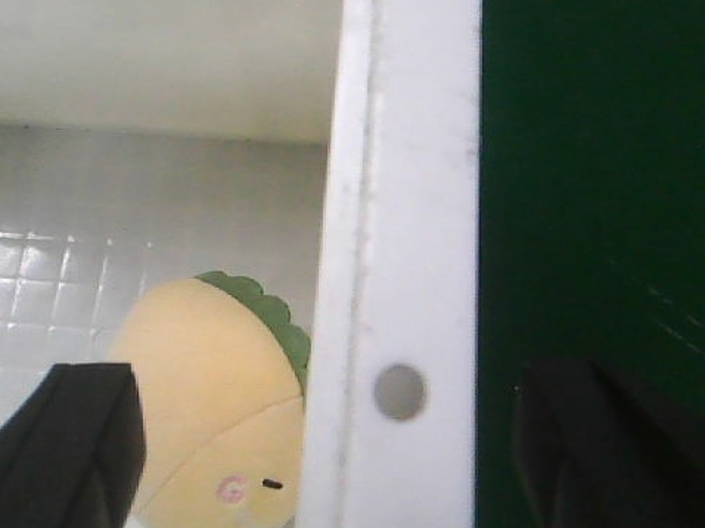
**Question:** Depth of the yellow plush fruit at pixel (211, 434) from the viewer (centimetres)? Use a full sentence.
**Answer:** From the lens, the yellow plush fruit at pixel (211, 434) is about 24.3 centimetres away.

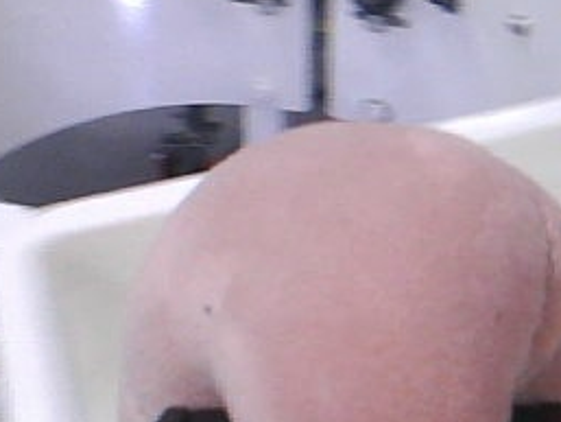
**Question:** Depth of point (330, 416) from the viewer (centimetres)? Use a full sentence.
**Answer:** From the lens, point (330, 416) is about 9.5 centimetres away.

